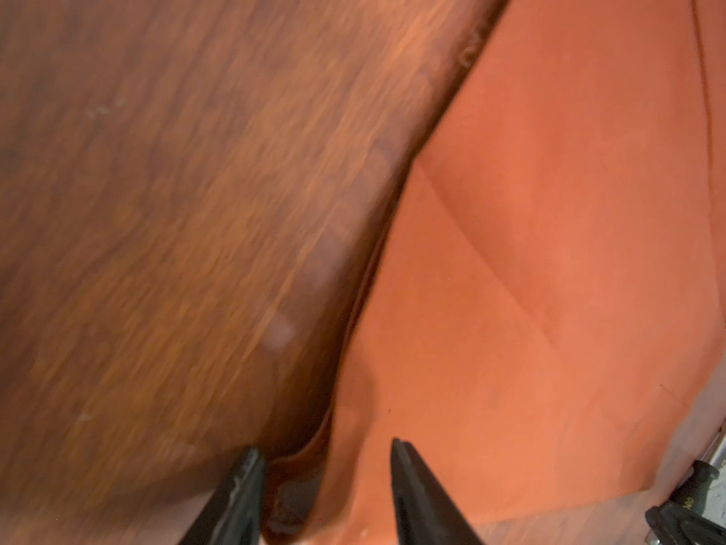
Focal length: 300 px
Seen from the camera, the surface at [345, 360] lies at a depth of 0.095 m.
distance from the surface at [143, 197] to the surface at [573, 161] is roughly 0.148 m
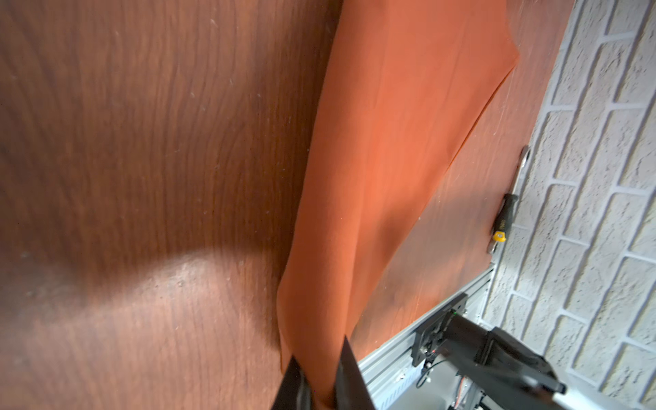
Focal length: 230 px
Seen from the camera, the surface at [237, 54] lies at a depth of 0.108 m.
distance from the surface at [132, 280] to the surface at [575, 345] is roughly 0.813 m
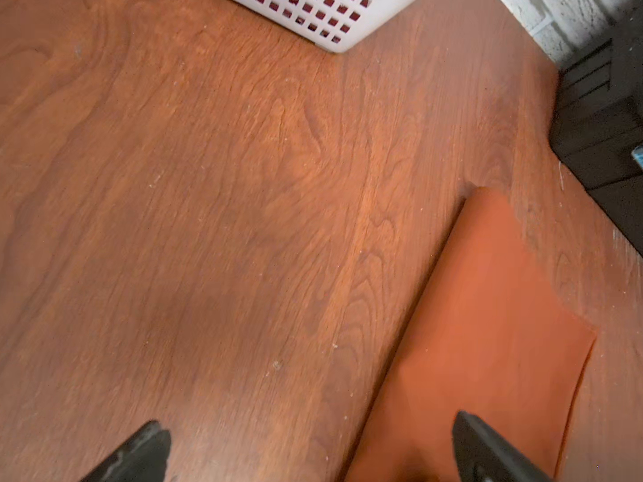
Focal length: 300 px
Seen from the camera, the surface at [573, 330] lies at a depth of 0.350 m.
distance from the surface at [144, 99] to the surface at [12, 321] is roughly 0.134 m
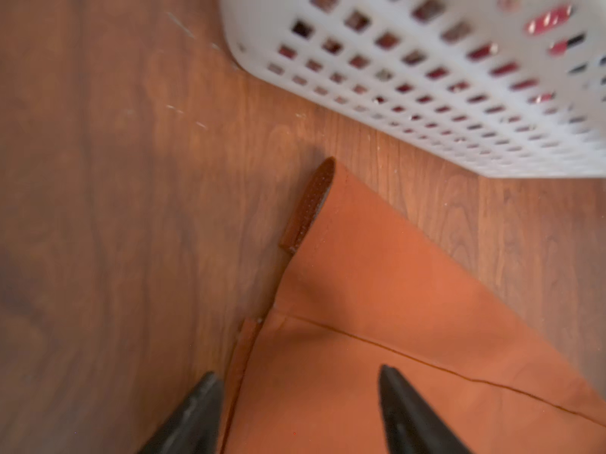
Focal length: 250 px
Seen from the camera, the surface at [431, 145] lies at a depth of 0.149 m.
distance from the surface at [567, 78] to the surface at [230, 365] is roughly 0.149 m
